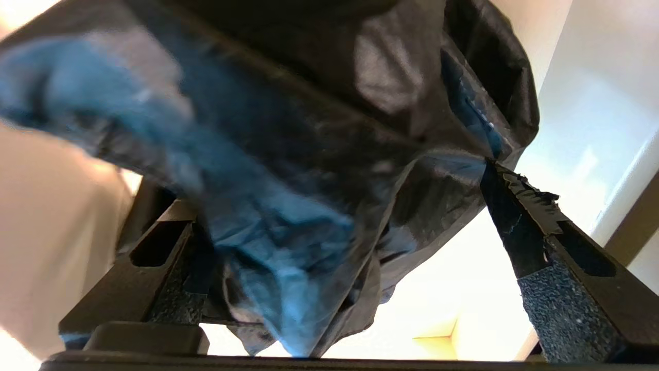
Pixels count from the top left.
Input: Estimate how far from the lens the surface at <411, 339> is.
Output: 33.7 centimeters
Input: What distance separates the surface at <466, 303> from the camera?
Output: 31.1 centimeters
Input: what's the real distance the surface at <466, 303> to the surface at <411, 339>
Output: 6.9 centimeters
